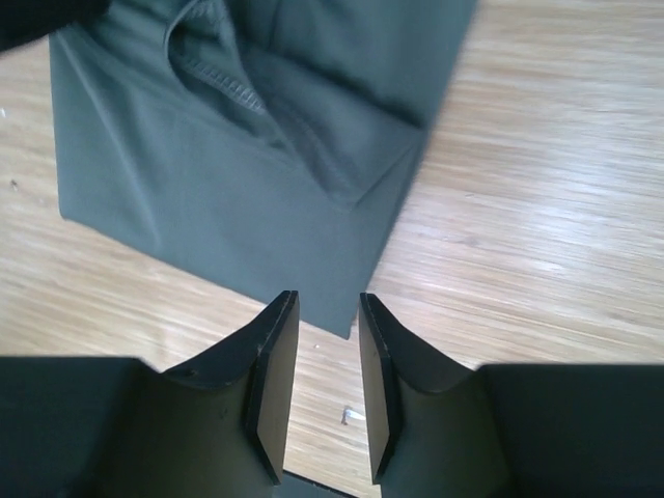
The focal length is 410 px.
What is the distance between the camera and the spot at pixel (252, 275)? roughly 25.8 centimeters
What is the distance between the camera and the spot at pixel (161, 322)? roughly 31.2 centimeters
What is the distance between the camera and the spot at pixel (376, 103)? roughly 19.0 centimeters
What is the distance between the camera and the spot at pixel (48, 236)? roughly 31.0 centimeters
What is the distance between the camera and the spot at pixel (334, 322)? roughly 25.5 centimeters
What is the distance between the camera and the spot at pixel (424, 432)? roughly 5.3 centimeters
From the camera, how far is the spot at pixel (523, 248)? roughly 19.9 centimeters
